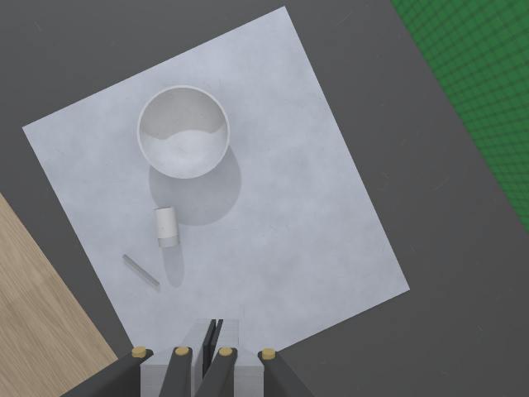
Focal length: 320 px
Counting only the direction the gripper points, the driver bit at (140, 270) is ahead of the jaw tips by 28 cm.
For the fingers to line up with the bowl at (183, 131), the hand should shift 9 cm left.
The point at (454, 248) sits 42 cm from the gripper's fingertips.
